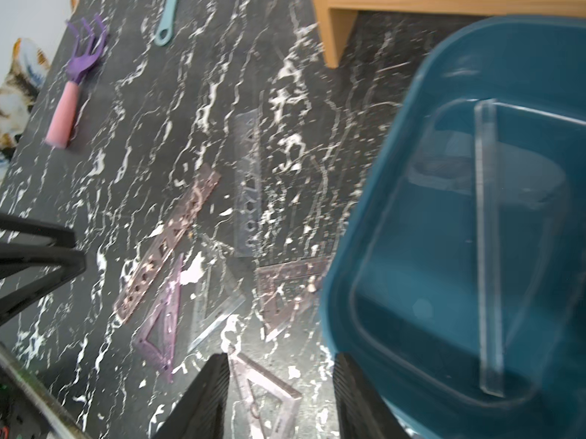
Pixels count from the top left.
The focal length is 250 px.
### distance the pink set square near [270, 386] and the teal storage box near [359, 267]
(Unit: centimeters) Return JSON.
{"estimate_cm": 13.5}

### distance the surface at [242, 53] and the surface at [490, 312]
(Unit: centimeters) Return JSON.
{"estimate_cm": 36.5}

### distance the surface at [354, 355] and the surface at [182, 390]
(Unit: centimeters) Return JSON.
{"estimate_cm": 19.6}

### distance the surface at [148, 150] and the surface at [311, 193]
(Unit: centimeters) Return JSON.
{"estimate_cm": 24.4}

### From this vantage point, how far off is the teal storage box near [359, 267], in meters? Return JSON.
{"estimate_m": 0.223}

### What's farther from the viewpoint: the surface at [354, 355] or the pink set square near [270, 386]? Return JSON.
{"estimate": "pink set square near [270, 386]"}

